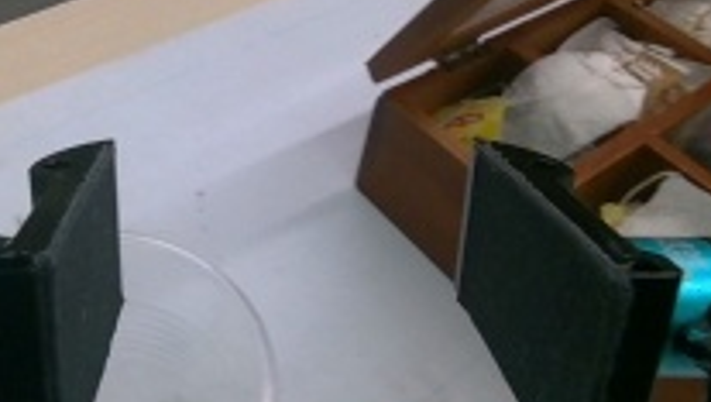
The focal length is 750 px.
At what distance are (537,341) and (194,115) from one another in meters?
0.253

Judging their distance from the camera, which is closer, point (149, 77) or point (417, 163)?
point (417, 163)

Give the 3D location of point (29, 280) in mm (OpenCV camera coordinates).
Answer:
(-33, 8, 72)

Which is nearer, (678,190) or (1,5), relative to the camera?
(678,190)

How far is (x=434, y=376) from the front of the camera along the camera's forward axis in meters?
0.260

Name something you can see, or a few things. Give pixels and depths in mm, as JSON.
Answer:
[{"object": "cup", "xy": [187, 383], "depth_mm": 160}]

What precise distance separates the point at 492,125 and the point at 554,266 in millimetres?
193

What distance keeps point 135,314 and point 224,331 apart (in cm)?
2.3

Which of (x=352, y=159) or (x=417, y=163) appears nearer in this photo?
(x=417, y=163)

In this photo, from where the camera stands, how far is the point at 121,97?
32.2cm

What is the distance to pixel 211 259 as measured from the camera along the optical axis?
0.274 meters

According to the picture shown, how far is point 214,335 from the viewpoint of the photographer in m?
0.158

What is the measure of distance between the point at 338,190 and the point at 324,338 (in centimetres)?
6.9

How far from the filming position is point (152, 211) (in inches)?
11.16

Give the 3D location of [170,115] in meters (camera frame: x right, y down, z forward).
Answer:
(-0.082, -0.038, 0.320)

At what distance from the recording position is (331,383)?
0.251 m

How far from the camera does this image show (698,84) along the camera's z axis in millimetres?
310

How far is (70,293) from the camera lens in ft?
0.264
